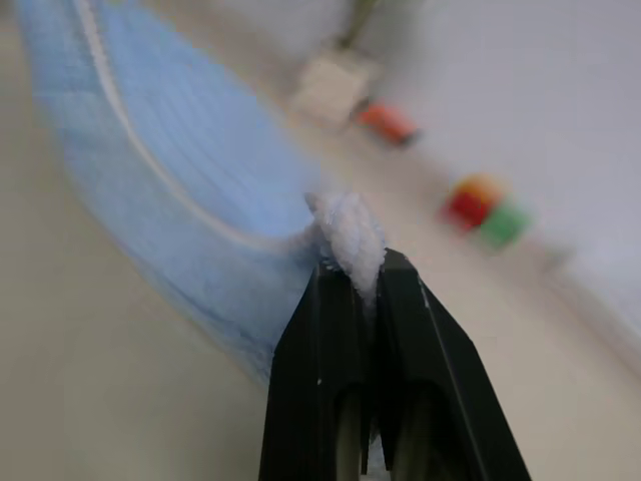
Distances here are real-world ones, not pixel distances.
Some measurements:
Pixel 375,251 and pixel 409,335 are 0.02 meters apart.
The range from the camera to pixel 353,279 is 0.07 meters.
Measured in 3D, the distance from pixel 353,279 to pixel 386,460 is 0.03 meters.
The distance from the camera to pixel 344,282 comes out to 0.07 meters.
